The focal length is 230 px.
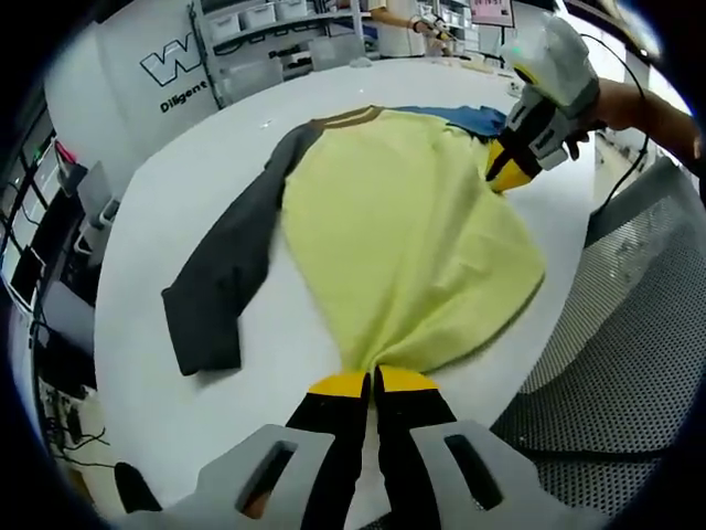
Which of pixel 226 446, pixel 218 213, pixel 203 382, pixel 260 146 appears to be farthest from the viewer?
pixel 260 146

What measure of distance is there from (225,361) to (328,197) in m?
0.18

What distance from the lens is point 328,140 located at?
12.16 inches

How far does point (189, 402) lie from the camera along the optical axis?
0.13 meters

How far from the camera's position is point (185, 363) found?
131 mm

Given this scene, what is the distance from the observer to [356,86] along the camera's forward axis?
53.1 centimetres

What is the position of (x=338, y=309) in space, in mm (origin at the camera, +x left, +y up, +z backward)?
(14, -31, -159)

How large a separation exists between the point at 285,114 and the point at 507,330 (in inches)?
22.45

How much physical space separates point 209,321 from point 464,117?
466 mm

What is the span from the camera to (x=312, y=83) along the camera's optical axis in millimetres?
665

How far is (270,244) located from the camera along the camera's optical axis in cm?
20.8

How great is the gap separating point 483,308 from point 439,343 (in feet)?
0.15

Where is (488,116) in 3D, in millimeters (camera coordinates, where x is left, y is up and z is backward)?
(-235, 269, -315)

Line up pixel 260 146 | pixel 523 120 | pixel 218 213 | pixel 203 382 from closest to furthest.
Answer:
pixel 203 382 < pixel 523 120 < pixel 218 213 < pixel 260 146

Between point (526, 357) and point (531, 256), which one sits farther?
point (531, 256)

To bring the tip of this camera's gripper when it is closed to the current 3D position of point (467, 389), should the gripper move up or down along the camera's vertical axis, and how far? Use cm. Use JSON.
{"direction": "down", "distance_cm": 2.7}

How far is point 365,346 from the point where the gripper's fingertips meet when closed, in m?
0.01

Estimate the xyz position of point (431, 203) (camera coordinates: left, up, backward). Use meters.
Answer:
(-0.068, 0.057, -0.206)

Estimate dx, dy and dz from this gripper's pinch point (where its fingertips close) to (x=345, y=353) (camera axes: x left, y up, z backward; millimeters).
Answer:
(5, -4, -12)

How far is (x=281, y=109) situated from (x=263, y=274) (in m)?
0.51

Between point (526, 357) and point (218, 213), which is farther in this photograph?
point (218, 213)

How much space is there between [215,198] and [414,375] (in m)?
0.32

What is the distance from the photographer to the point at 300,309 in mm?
167

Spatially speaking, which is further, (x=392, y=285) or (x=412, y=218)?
(x=412, y=218)

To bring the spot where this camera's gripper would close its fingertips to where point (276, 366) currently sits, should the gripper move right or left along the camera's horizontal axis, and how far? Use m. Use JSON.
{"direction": "left", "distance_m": 0.054}

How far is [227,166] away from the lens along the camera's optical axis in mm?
325

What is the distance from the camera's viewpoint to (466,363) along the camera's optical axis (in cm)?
13.0
